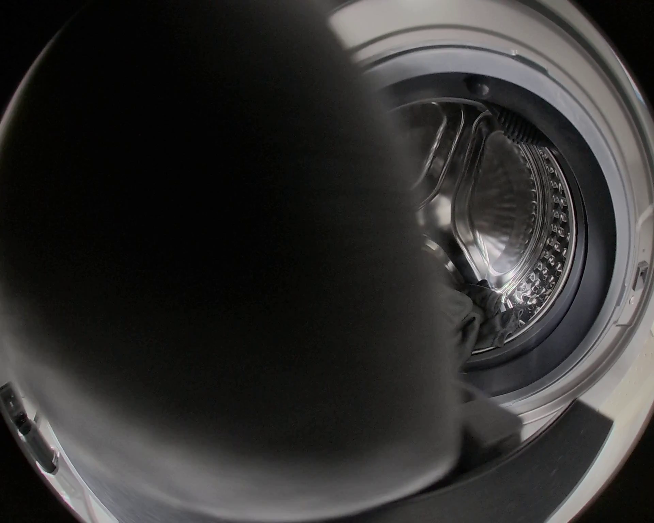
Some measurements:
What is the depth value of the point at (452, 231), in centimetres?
Approximately 31.2 cm
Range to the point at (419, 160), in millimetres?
Approximately 296 mm
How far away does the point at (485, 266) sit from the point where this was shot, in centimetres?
Approximately 30.9 cm
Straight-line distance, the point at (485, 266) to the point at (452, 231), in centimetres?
Approximately 12.1 cm
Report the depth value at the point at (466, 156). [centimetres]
Approximately 24.7 cm
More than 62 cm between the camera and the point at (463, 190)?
No
